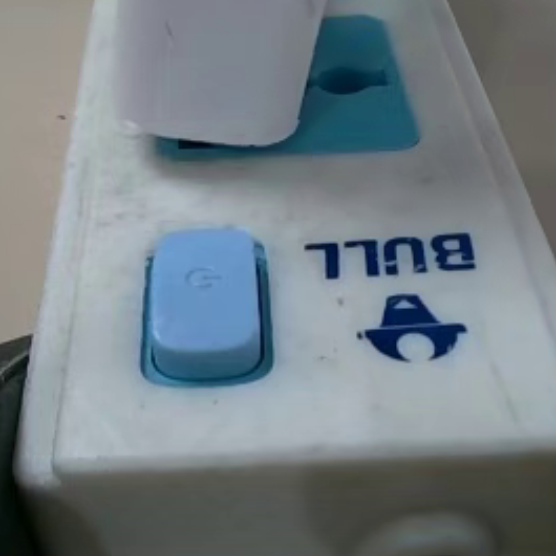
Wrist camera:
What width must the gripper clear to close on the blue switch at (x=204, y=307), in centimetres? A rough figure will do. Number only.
1
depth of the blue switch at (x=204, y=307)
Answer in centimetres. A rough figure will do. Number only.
8
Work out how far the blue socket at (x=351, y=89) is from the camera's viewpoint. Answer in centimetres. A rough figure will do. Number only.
11
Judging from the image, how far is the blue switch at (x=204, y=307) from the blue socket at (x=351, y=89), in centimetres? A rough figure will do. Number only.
5
